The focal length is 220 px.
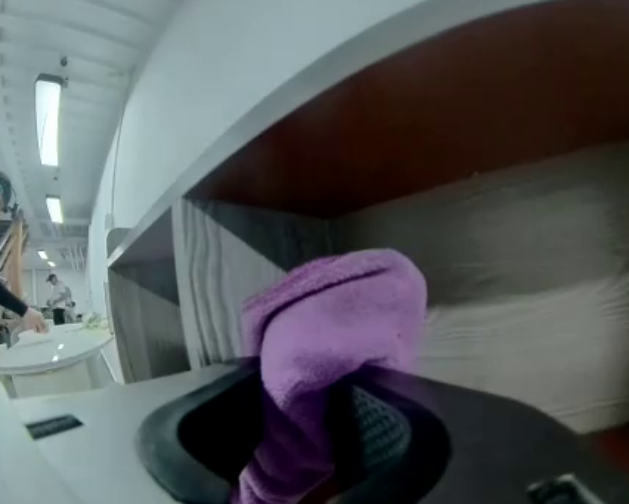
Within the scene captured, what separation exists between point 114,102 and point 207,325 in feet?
8.046

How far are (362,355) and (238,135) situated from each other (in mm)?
95

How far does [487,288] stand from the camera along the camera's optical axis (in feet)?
0.443

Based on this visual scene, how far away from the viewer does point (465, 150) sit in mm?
93

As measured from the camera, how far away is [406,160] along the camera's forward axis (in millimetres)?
99

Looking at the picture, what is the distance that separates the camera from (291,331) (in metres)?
0.088

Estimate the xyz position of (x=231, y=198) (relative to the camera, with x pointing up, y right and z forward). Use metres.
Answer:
(0.028, -0.043, 0.108)

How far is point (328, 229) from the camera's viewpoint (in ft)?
0.653

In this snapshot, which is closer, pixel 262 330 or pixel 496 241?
pixel 262 330

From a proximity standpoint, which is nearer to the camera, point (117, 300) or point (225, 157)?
point (225, 157)

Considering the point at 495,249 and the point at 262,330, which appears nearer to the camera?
the point at 262,330

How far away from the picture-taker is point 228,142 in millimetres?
69

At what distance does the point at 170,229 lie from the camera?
13.9cm

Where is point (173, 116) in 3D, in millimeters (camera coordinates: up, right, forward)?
(341, -346, 436)

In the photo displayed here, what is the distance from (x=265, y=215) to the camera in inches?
5.34

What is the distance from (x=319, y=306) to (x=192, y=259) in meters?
0.060

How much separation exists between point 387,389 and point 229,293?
0.081 m
